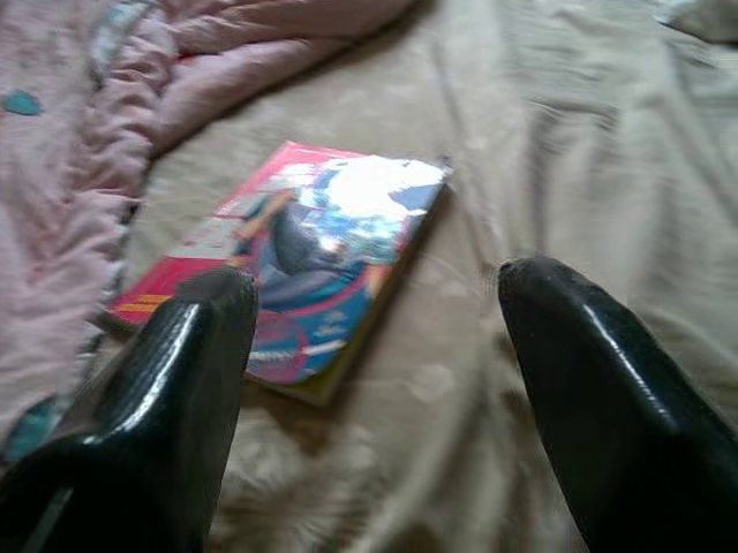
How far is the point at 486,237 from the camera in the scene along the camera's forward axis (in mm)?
278

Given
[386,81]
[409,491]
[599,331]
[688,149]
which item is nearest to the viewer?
[599,331]

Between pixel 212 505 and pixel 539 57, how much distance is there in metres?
0.494

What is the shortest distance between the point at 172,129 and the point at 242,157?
0.070 meters

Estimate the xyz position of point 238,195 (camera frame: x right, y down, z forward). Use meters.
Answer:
(-0.090, -0.055, 0.322)

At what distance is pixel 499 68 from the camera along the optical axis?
436 mm

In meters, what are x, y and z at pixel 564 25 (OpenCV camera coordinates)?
(0.218, -0.272, 0.495)

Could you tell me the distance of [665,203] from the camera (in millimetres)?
292

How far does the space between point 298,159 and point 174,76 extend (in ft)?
0.570

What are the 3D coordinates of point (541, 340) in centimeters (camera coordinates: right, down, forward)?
(3.2, 1.2, 8.4)

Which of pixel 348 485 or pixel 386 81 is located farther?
pixel 386 81

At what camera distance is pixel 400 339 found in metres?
0.232

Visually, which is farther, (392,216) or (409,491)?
(392,216)

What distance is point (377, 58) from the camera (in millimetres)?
476

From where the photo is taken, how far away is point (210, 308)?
0.071 meters

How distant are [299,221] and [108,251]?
0.380ft

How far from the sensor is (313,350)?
21.8 centimetres

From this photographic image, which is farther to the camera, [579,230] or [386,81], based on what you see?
[386,81]

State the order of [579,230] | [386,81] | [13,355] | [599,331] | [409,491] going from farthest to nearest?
[386,81], [579,230], [13,355], [409,491], [599,331]

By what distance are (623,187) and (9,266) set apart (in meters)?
0.389

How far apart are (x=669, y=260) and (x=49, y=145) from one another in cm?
42.7

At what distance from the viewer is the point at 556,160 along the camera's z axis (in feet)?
1.077

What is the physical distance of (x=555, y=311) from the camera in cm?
7.8
